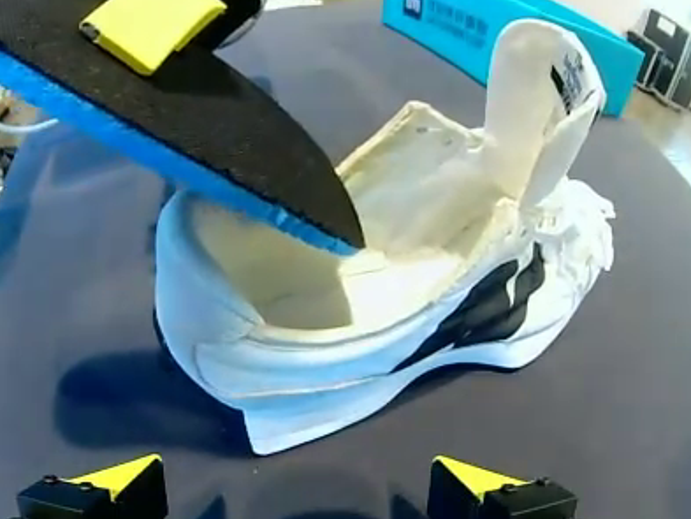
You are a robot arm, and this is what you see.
Prompt: So how far away from us is the surface at [141, 396] in this picture? Measure in cm. A rough figure will do.
Response: About 18 centimeters.

Prompt: How far away from the viewer does the surface at [50, 197] sit? Measure in cm. A rough figure will do.
Response: Its depth is about 29 centimeters.

Prompt: Estimate the camera's range to the surface at [470, 322]. Measure in cm. A rough figure will do.
Response: It's 15 centimeters away.

